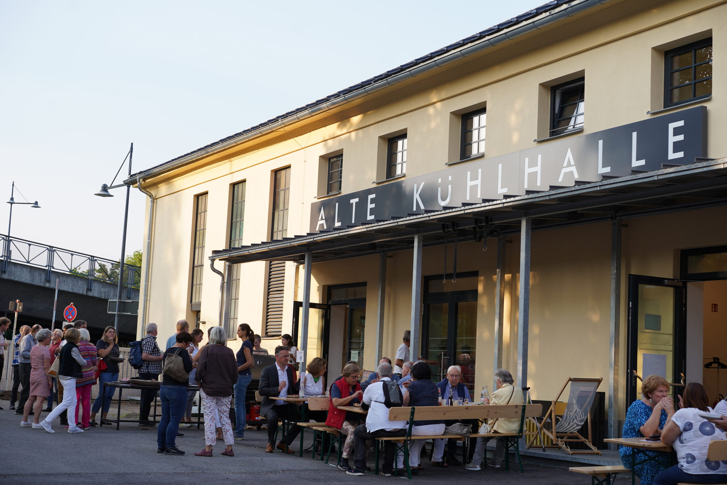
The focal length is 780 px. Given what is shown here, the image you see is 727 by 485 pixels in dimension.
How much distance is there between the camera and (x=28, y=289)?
96.3 ft

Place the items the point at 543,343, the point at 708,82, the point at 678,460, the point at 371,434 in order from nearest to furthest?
1. the point at 678,460
2. the point at 371,434
3. the point at 708,82
4. the point at 543,343

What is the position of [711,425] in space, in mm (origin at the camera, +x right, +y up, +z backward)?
(2715, -1427, -6105)

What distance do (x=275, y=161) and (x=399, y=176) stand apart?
475 centimetres

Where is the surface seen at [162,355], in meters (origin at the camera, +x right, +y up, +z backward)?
(-3.20, -1.79, -12.46)

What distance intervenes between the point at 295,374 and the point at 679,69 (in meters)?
6.98

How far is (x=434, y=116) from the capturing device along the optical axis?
14.6 metres

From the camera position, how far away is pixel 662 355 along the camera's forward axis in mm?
10641

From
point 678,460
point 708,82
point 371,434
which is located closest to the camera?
point 678,460

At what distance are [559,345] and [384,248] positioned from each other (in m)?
4.31

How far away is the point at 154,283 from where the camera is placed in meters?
23.7

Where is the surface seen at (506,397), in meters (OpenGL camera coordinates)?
(1.75, -1.90, -9.59)

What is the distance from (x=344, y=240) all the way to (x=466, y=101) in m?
3.34

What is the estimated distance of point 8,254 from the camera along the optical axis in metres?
28.5

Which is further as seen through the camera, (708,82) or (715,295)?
(715,295)

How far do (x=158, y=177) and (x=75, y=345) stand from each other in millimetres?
13367

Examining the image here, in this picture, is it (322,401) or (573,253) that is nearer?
(322,401)

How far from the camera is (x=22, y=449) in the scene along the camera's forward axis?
29.6 feet

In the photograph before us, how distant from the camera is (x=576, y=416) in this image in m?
10.0

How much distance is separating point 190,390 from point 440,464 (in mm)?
4638

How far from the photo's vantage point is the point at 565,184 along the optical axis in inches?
448

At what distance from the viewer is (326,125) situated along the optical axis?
57.5 feet

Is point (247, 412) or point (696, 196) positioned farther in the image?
point (247, 412)
